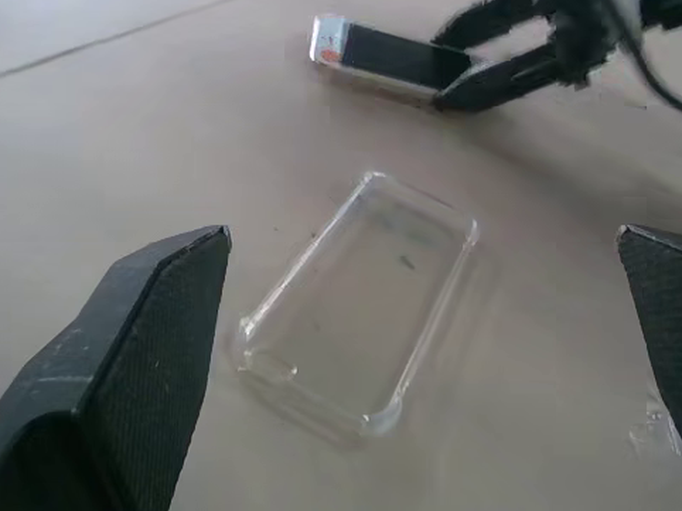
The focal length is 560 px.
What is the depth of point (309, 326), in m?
0.194
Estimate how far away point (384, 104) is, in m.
0.326
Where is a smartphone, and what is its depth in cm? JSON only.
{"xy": [401, 64], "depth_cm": 33.9}
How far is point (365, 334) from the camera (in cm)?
20.0
